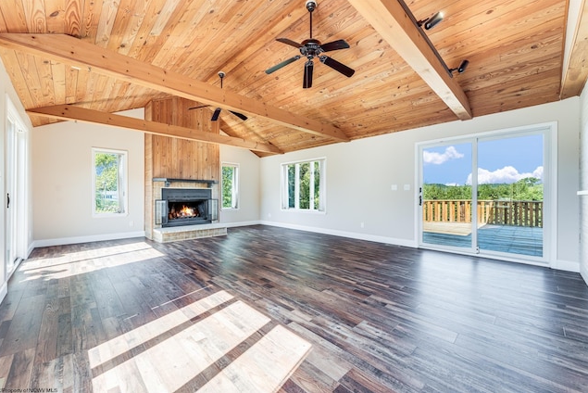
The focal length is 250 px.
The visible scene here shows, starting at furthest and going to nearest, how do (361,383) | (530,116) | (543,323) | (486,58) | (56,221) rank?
(56,221) → (530,116) → (486,58) → (543,323) → (361,383)

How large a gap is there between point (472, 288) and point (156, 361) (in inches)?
131

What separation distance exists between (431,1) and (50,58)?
13.2 ft

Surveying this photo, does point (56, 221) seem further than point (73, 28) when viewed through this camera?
Yes

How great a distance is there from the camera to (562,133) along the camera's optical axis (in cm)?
373

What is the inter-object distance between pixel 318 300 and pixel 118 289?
233 cm

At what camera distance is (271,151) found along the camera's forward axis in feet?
26.0

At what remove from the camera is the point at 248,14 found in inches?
129

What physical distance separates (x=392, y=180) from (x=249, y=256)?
3493 mm

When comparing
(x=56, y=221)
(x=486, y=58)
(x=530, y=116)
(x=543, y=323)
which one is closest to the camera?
(x=543, y=323)

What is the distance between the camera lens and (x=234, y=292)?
2887mm

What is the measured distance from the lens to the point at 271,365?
5.43ft

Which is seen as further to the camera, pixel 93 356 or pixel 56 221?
pixel 56 221

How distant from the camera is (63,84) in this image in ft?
11.8

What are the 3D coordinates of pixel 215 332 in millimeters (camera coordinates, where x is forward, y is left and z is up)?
(2063, 645, -1110)

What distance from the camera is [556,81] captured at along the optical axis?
11.4 feet

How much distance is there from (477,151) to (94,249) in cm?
747

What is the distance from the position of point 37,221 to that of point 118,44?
449 centimetres

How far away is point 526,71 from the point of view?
11.3 feet

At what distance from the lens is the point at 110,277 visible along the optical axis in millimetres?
3364

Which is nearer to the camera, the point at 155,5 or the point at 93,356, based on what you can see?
the point at 93,356

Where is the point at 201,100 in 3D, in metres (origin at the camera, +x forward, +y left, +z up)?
(3.56, 1.31, 1.36)

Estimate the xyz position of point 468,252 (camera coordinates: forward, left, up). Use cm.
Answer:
(457, -315, -101)
